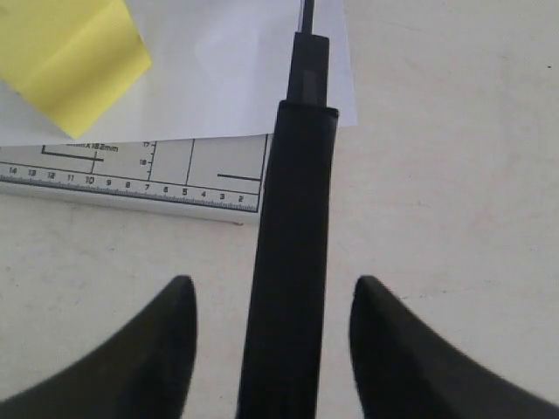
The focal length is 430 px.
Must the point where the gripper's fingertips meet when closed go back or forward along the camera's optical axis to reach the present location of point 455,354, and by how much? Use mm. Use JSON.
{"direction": "back", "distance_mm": 40}

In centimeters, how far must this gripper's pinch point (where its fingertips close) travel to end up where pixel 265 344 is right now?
1.4

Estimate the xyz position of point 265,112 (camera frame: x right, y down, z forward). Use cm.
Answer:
(-0.5, -4.0, 23.5)

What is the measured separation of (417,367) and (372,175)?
210 mm

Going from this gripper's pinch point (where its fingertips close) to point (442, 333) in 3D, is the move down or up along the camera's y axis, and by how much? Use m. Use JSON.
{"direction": "down", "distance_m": 0.054}

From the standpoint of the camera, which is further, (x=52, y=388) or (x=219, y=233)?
(x=219, y=233)

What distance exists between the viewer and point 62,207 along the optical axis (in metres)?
0.265

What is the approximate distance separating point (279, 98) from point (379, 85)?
0.090 meters

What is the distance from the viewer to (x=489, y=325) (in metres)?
0.261

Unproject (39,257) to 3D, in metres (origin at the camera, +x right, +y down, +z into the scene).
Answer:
(-0.140, 0.043, 0.258)

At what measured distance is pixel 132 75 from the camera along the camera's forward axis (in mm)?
238

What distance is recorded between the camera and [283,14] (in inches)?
10.00

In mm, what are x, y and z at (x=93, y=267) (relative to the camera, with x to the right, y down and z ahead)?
(-108, 49, 258)

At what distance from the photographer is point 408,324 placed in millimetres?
92

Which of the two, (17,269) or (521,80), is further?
(521,80)

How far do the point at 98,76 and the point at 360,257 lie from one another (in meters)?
0.178

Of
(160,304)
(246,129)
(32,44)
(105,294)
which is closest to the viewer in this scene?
(160,304)

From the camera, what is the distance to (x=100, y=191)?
231 millimetres

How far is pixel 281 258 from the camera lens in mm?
116

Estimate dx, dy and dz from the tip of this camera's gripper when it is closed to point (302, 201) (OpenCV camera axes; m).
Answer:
(0.008, -0.030, 0.003)

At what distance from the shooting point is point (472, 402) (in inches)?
2.51

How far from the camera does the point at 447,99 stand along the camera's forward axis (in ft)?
0.957

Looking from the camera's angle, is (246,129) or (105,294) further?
(105,294)

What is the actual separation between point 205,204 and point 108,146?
0.062m

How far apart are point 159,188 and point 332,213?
0.351 ft

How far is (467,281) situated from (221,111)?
7.09 inches

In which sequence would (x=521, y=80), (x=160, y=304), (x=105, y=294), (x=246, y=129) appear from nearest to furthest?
(x=160, y=304)
(x=246, y=129)
(x=105, y=294)
(x=521, y=80)
